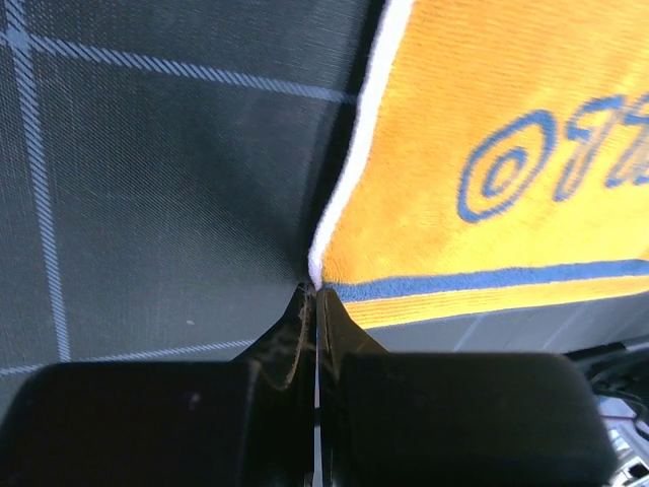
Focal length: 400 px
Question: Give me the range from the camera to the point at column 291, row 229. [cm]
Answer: The camera is 13.8 centimetres from the point at column 291, row 229.

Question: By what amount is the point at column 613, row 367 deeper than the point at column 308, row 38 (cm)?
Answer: Roughly 30.6 centimetres farther from the camera.

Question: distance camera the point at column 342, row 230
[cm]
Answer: Somewhere near 13.9 centimetres.

